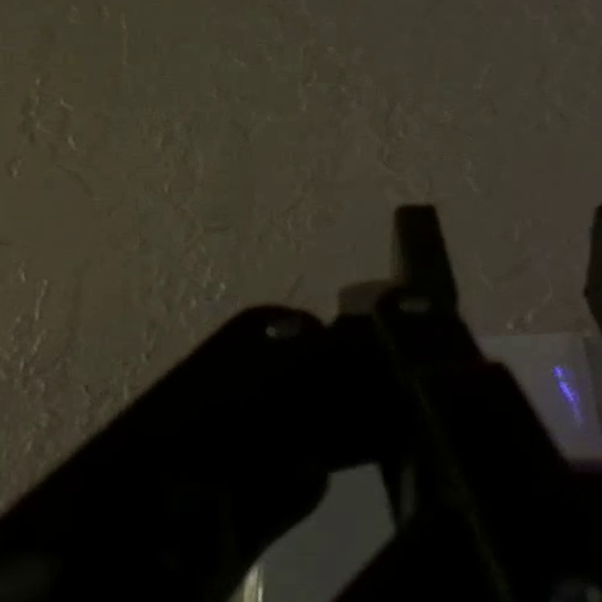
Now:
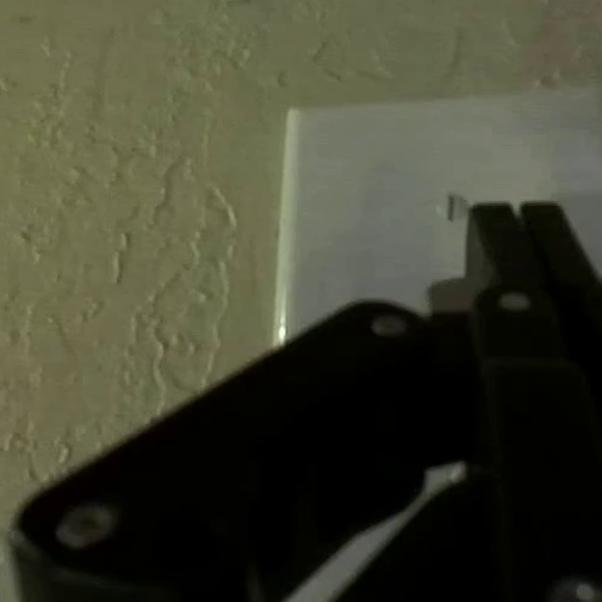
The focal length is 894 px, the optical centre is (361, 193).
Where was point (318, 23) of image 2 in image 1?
[293, 254]
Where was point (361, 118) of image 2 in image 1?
hidden
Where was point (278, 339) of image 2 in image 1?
out of view
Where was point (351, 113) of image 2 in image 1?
hidden
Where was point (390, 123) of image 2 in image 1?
hidden
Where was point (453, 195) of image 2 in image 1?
hidden
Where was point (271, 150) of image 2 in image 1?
hidden
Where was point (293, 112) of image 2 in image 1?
hidden
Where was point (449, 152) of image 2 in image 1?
hidden
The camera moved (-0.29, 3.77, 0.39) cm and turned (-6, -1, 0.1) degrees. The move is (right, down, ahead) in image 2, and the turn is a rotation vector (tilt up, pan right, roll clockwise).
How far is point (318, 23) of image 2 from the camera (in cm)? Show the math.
Match in image 1: (293, 254)
Lens distortion: small
With the camera's turn undone = (293, 254) rotated by (6, 1, -0.1) degrees = (309, 160)
Parallax in y = 160 − 23 = 137 px
Pixels from centre = 160 − 193 = -33 px
Depth = (focal length × move down − pixels from centre × move ahead) / parallax = (894 × 3.77 − (-33) × 0.39) / 137 = (3370.38 − (-12.87)) / 137 = 3383.25 / 137 = 24.7 cm
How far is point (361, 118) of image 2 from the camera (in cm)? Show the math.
Match in image 1: hidden, so can't triangulate
Estimated depth ≈ 22.5 cm
